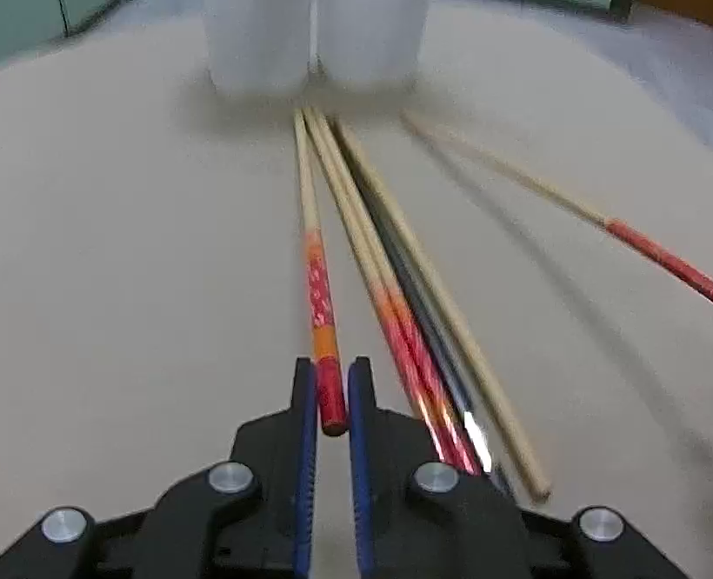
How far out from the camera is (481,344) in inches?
7.89

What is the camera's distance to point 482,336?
0.664 feet

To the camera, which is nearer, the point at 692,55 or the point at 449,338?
the point at 449,338

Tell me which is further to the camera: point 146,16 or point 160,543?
point 146,16

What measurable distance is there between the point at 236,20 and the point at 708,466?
31.7cm

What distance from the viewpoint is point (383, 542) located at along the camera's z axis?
0.069 metres

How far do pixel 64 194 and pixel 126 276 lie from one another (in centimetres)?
7.9

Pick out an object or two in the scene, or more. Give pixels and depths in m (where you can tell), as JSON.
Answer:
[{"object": "beige table", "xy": [24, 286], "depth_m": 0.208}, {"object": "red-handled chopstick", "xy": [316, 277]}]

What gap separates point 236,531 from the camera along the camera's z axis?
2.81 inches

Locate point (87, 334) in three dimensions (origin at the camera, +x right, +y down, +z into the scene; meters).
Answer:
(-0.107, 0.020, 0.194)

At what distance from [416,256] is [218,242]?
0.284ft

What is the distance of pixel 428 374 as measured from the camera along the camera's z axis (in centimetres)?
18.6

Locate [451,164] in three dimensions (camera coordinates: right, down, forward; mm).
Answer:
(51, -65, 275)

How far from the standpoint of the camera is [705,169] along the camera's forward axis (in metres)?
0.292

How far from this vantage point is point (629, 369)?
193 millimetres

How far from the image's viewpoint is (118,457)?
0.162m

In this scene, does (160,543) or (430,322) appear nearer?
(160,543)

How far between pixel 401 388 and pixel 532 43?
0.343m
